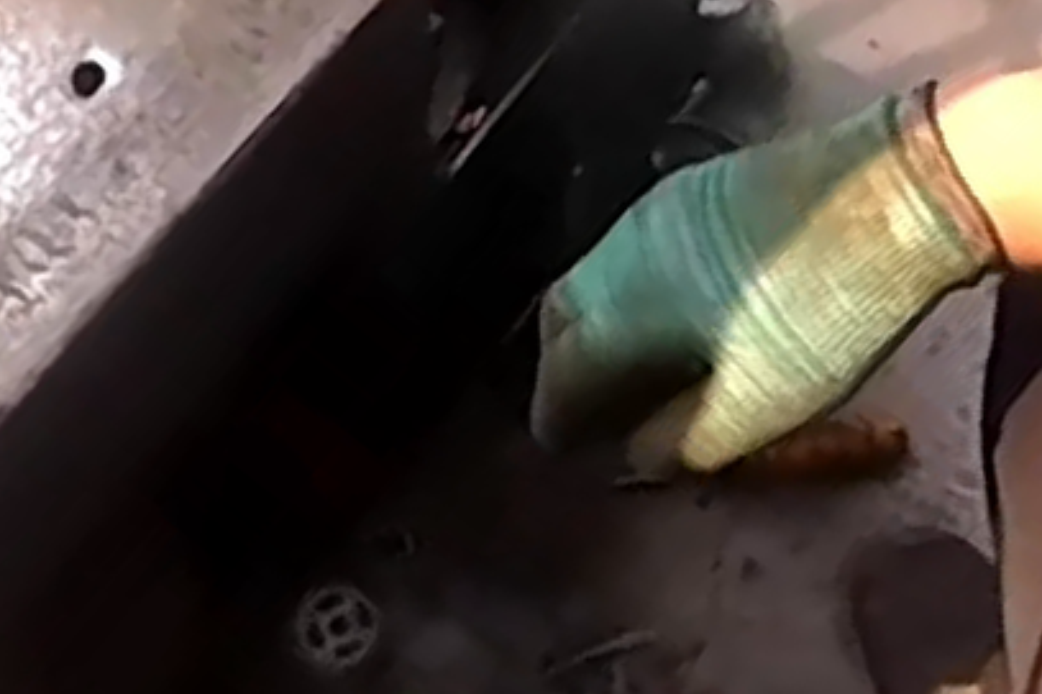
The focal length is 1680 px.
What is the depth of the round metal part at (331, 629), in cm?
95.3
